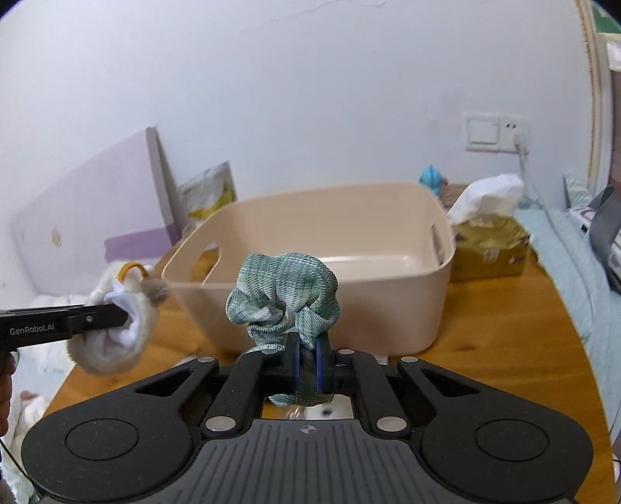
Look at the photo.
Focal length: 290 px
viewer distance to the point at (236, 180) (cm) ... 71.8
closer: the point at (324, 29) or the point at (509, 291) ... point at (509, 291)
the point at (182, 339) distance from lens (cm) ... 36.9
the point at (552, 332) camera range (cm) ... 24.1
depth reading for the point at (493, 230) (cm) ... 31.6
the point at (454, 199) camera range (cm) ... 53.6
